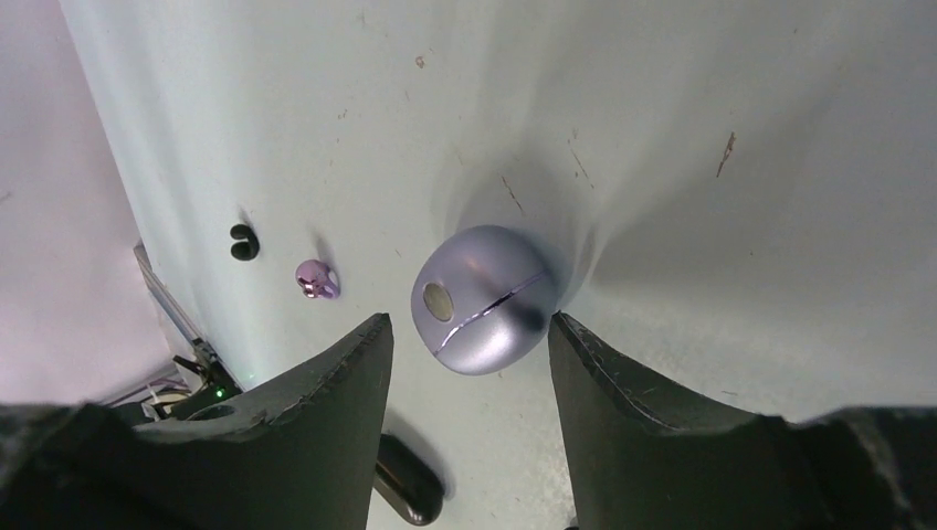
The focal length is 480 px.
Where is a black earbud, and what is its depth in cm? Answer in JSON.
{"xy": [245, 248], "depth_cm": 34.2}
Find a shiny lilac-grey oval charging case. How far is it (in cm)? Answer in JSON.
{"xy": [486, 289], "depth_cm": 14.0}
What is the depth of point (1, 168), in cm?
56.1
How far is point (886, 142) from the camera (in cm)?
8.9
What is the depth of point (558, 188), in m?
0.14
